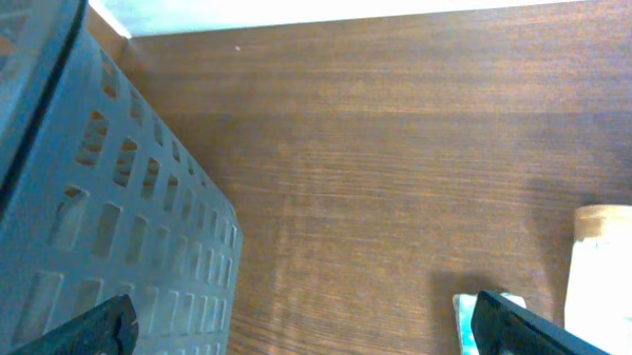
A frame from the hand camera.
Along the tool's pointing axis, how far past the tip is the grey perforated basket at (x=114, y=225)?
2.7 inches.
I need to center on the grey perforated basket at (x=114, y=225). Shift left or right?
Left.
